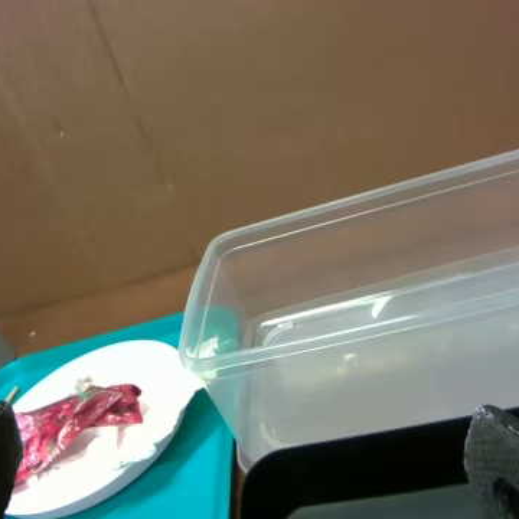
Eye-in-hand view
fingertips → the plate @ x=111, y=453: 30.4 centimetres.
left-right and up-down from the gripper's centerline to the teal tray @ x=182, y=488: 4.1 centimetres left; 20.7 centimetres down.
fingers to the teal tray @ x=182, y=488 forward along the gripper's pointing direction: 15.4 centimetres.
